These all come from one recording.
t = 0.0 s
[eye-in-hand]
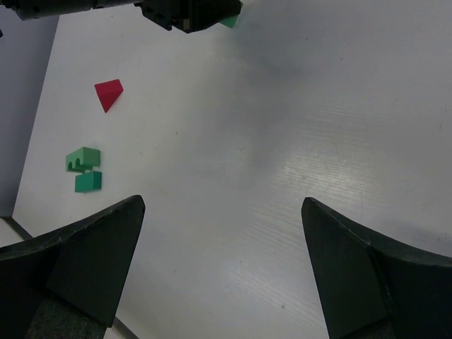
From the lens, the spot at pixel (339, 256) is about 0.096 m away.
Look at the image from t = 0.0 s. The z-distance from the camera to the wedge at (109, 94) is 0.459 m.
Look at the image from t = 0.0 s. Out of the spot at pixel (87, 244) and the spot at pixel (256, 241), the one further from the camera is the spot at pixel (256, 241).
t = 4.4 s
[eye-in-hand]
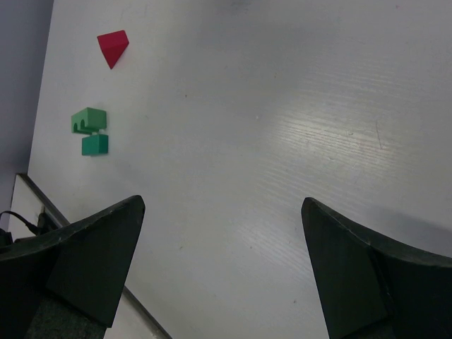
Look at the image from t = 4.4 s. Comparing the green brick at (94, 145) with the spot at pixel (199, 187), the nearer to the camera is the spot at pixel (199, 187).
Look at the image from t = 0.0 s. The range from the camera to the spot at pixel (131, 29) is 0.476 m.
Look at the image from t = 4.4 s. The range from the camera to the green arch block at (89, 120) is 0.421 m.
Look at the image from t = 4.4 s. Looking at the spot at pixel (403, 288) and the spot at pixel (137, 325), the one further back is the spot at pixel (137, 325).
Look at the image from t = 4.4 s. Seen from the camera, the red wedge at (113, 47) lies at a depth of 0.405 m.
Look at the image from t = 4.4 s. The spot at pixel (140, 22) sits 0.394 m from the camera.
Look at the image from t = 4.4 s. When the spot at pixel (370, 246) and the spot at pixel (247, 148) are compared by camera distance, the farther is the spot at pixel (247, 148).
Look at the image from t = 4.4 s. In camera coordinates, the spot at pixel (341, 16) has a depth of 0.220 m.
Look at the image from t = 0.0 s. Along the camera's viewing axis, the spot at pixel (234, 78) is 0.332 m out.
